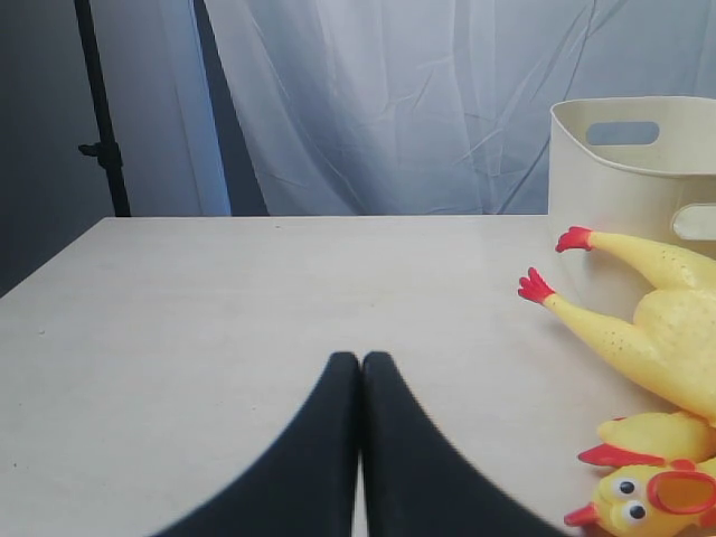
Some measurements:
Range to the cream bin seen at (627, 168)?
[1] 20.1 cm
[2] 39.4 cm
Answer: 2
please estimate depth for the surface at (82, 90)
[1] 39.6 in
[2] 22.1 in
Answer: 1
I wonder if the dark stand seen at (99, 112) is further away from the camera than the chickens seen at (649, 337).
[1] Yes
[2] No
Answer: 1
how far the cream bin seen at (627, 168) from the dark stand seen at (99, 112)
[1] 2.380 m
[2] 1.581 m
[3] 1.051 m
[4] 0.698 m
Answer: 4
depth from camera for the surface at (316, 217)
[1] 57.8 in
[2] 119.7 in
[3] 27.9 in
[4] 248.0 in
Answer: 3
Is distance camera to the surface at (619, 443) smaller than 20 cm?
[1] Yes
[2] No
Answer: 2
